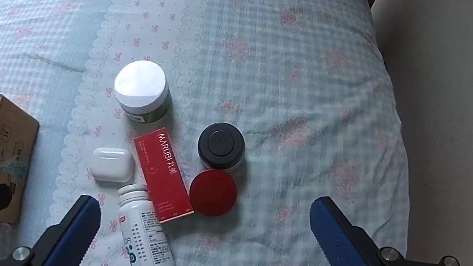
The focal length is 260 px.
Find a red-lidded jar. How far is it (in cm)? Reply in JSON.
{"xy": [212, 191], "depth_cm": 27.4}
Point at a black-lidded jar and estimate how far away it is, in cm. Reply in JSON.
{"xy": [221, 145], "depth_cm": 28.1}
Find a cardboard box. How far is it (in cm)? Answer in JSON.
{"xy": [12, 134], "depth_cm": 28.1}
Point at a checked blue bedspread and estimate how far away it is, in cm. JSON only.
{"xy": [245, 30], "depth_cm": 38.7}
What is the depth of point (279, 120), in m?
0.331
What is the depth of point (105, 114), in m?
0.348
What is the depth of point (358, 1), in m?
0.434
